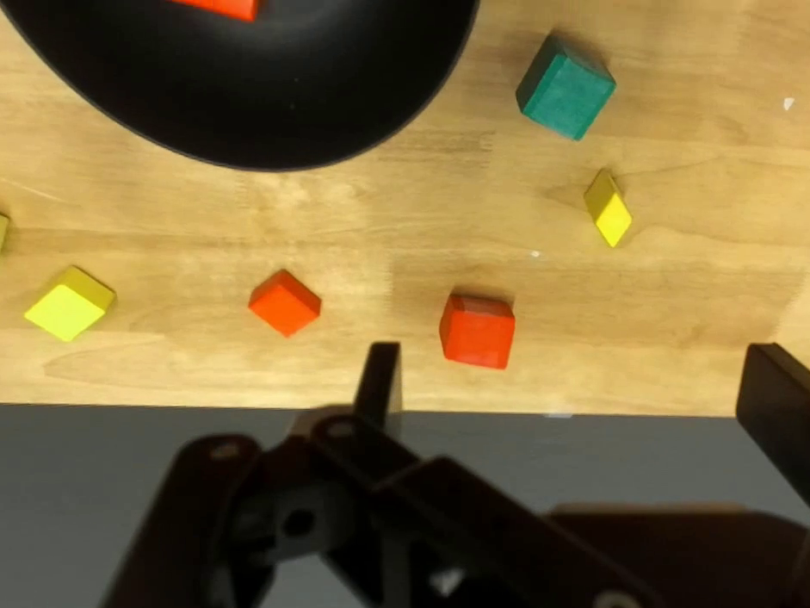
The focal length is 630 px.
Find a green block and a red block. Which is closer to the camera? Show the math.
Green block: at (567, 93), depth ~ 29.4 cm
Red block: at (479, 333), depth ~ 38.1 cm
Depths: 29.4 < 38.1
Closer to the camera: green block
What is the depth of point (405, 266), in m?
0.383
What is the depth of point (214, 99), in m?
0.281
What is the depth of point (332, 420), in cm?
11.4
